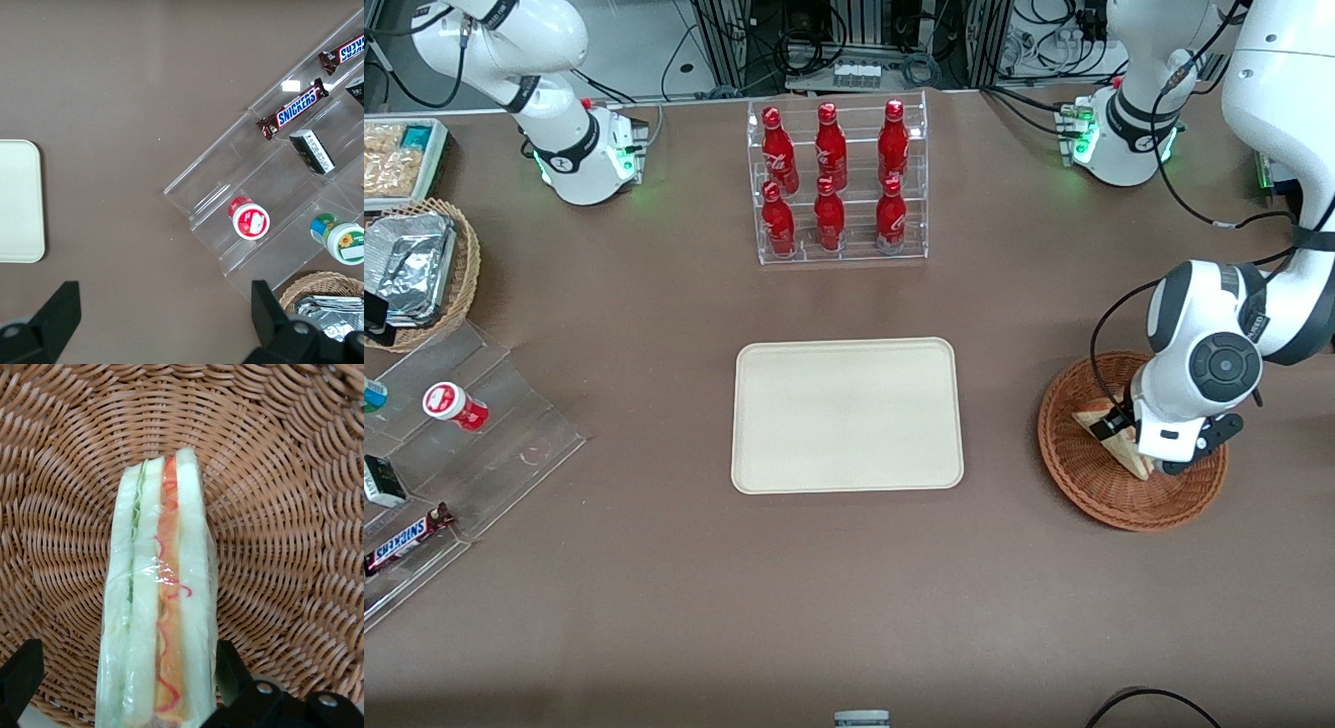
Question: How far off are the gripper fingertips from the round reddish-brown wicker basket at (23, 515)?
Answer: 135 millimeters.

Question: Is the sandwich at (160, 607) located at the right of the gripper, in this picture? Yes or no?
Answer: Yes.

